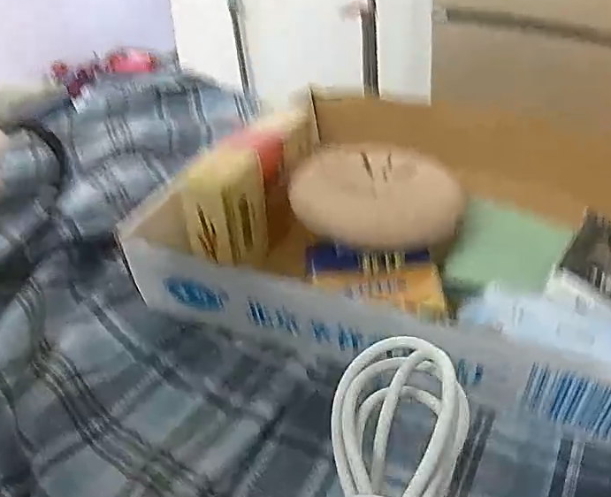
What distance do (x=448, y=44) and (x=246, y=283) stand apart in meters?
0.922

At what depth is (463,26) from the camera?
0.941 meters

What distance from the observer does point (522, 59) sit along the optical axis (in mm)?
929

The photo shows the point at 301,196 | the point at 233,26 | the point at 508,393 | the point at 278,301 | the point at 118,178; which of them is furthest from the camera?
the point at 233,26

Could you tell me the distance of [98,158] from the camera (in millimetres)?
357

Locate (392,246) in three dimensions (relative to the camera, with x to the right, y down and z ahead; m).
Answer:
(0.036, -0.001, 0.228)

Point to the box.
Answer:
(347, 343)

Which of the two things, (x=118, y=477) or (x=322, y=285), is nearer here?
(x=118, y=477)

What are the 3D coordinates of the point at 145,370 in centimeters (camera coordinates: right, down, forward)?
(-6.9, 4.9, 22.0)

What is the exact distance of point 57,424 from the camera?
19.1 centimetres

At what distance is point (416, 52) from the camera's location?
1500mm

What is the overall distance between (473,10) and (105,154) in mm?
805

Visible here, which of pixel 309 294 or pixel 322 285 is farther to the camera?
pixel 322 285

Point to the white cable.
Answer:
[395, 415]

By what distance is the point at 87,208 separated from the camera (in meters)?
0.296

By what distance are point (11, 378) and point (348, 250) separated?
157 millimetres

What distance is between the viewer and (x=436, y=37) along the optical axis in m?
0.979

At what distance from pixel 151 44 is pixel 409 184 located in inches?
139.72

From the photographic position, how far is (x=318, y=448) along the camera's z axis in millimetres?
179
